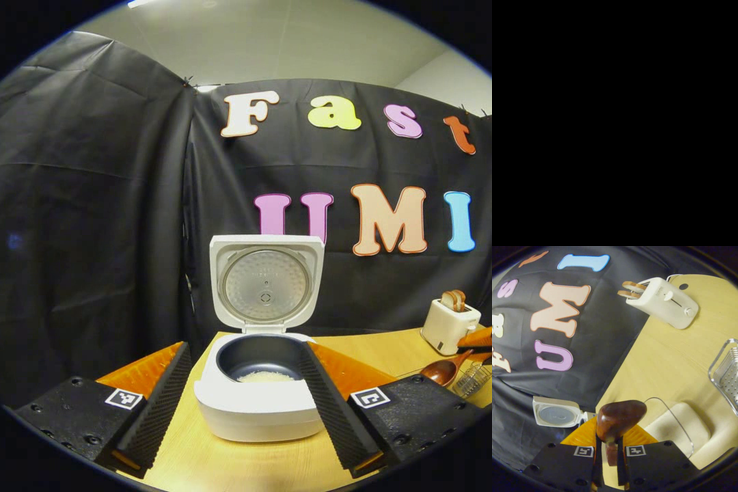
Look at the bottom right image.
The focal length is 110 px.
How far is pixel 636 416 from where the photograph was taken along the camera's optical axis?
0.226ft

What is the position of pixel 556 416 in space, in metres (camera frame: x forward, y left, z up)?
(0.396, 0.256, -0.238)

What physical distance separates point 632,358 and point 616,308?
31.1 cm

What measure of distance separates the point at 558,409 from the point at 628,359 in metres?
0.43

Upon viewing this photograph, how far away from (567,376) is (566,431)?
0.49m

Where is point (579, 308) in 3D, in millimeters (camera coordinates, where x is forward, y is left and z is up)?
(469, 179, 355)

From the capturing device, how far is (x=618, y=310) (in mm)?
506

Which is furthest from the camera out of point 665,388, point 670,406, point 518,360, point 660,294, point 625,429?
point 518,360

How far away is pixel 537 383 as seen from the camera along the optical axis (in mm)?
748

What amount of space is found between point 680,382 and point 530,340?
796mm

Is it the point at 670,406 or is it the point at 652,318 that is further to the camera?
the point at 652,318

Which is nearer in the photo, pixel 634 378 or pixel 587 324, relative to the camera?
pixel 634 378

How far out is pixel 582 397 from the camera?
2.813 ft

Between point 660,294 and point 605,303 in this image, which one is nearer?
point 660,294

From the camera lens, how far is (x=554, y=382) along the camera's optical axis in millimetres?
769

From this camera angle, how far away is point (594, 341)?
0.61 metres

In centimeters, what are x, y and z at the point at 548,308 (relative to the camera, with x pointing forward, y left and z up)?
(42.3, 34.8, 37.0)

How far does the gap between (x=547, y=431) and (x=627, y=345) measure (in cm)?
90.6

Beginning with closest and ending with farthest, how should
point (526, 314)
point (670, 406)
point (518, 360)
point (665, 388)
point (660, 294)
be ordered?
point (660, 294)
point (670, 406)
point (665, 388)
point (526, 314)
point (518, 360)

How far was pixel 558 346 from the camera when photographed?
0.60 meters

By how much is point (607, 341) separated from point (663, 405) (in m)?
0.49

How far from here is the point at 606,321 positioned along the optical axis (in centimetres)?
53.9

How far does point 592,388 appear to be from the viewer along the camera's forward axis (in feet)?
2.73
